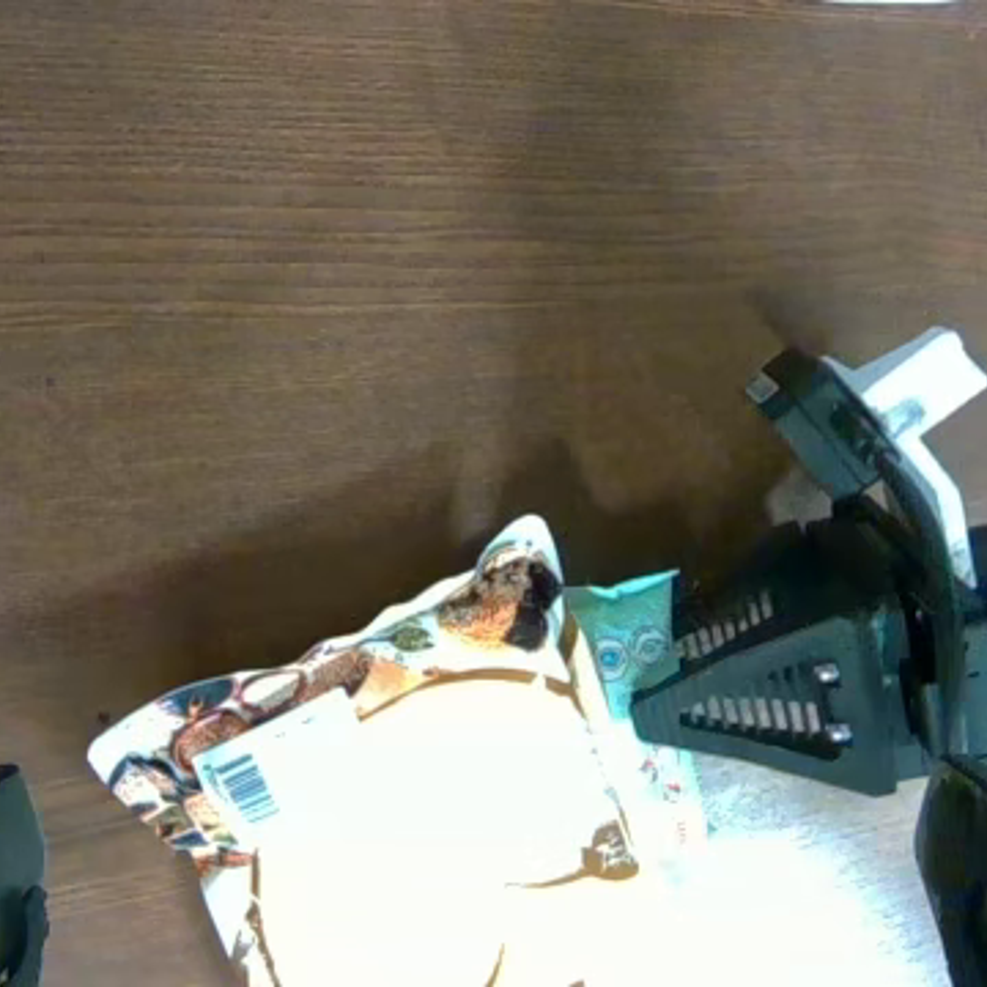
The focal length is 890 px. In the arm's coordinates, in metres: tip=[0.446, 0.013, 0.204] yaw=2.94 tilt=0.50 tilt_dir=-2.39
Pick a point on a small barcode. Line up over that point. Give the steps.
Small barcode: at (242, 780)
Where the gripper would land: (283, 567)
Gap right in the image ~ -0.015 m
Gap up in the image ~ -0.060 m
Image right, in the arm's axes = (cos(yaw), sin(yaw)) = (cos(2.94), sin(2.94)) = (-0.980, 0.200)
Image up, in the arm's axes = (-sin(yaw), cos(yaw)) = (-0.200, -0.980)
Move = gap right * image right + gap up * image up = -0.015 * (-0.980, 0.200) + (-0.060) * (-0.200, -0.980) = (0.027, 0.056) m
Goal = tip + move = (0.446, 0.013) + (0.027, 0.056) = (0.473, 0.069) m
Length of the move = sqrt(0.027**2 + 0.056**2) = 0.062 m
Lined up already (within 0.02 m)? 0.062 >= 0.02, so no
